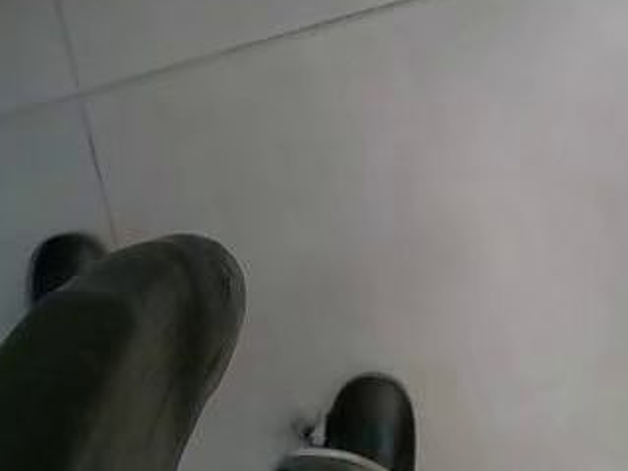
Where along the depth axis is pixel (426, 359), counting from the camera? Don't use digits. Sixty-three centimetres
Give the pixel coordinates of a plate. Not in the image
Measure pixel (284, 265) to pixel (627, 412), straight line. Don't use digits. Thirty centimetres
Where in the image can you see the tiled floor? (512, 117)
